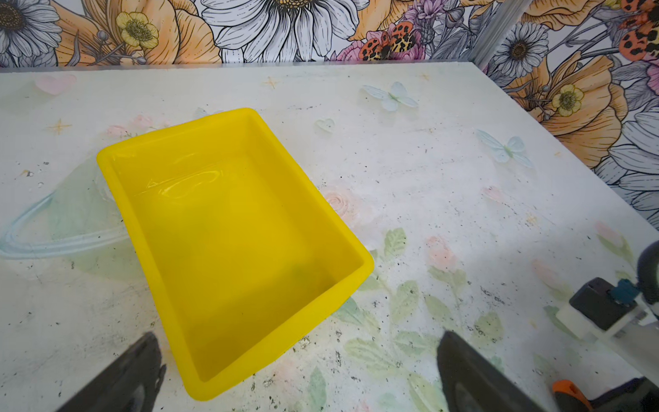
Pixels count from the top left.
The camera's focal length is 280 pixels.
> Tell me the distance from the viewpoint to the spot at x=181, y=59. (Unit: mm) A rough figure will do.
500 mm.
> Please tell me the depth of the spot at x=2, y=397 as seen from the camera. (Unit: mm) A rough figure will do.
205 mm.
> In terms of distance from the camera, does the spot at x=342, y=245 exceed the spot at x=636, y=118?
No.
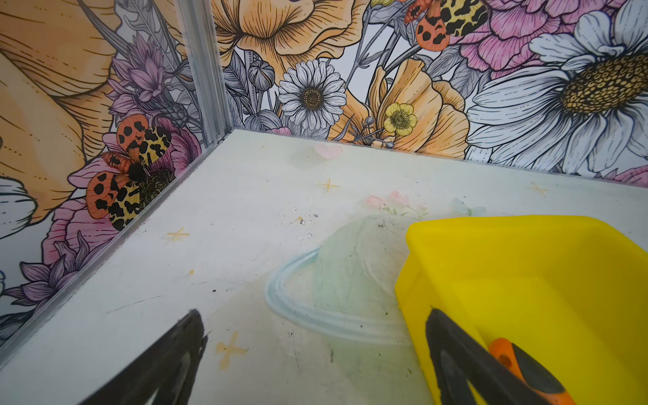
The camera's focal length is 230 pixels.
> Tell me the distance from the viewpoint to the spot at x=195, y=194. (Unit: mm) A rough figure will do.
306 mm.
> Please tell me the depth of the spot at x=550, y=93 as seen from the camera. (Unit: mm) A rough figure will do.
358 mm.
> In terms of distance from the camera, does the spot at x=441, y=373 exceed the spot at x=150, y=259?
No.
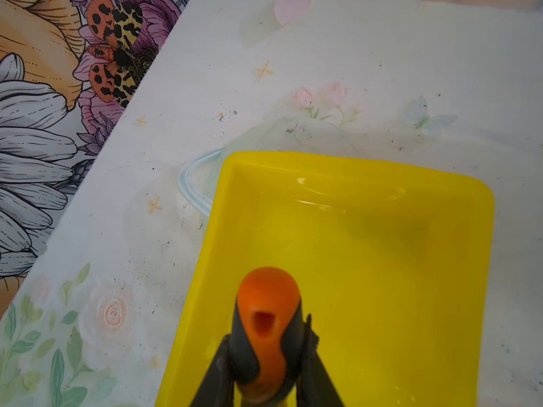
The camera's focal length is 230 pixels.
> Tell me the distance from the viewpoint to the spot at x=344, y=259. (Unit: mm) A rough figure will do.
211 mm.
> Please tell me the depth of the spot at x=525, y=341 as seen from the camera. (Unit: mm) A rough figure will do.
166 mm.
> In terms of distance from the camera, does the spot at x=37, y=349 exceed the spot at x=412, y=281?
Yes.
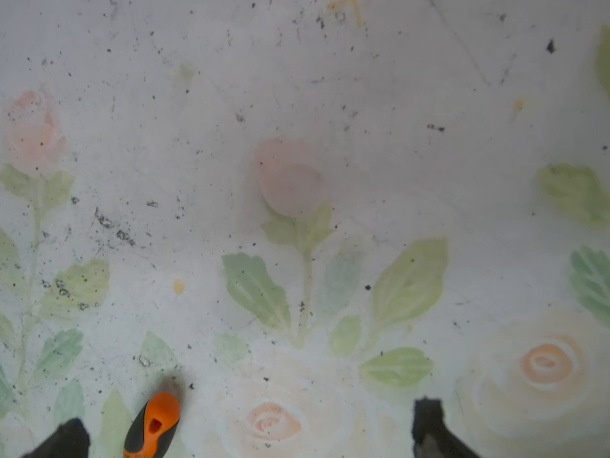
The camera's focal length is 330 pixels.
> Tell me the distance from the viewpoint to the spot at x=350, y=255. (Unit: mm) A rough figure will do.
189 mm.
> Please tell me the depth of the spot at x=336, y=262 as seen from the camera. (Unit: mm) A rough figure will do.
189 mm.
